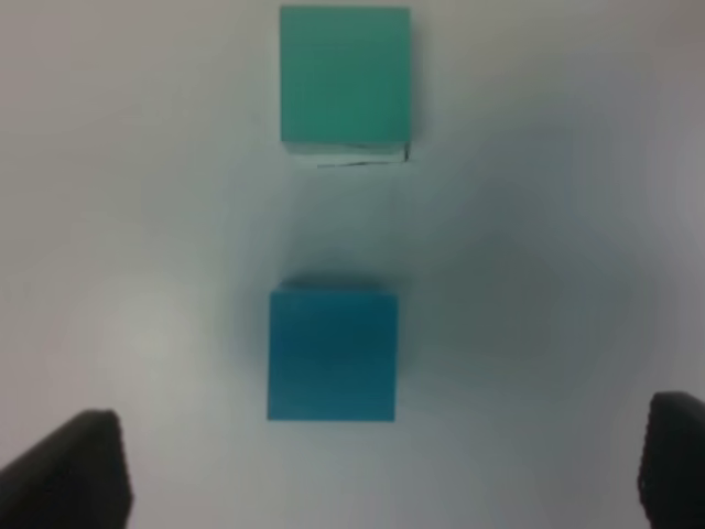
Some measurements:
Estimate depth: the point at [371, 345]. Roughly is fine. Tell me briefly.
Somewhere near 21 cm.

How far does the camera sit from the point at [510, 475]? Roughly is fine. Tell me briefly.
About 25 cm from the camera.

Between the point at [20, 226] and the point at [375, 368], which is at greater depth? Tell me briefly.
the point at [20, 226]

how far apart the point at [669, 43] and the point at [351, 504]
Roughly is fine. Tell me briefly.
Around 21 cm, point to point.

Report the depth value at the point at [669, 43]. Roughly is fine. Tell me briefly.
About 26 cm from the camera.

Looking at this photo, what's the depth of the point at [351, 504]? Roughly is fine. Answer in a sentence.
The depth is 25 cm.

what is distance of the point at [50, 355] to the camera
Roughly is fine. Answer in a sentence.
It's 24 cm away.

The point at [50, 355] is how far from the point at [375, 368]? Roughly is fine. Tell me briefly.
Close to 12 cm.

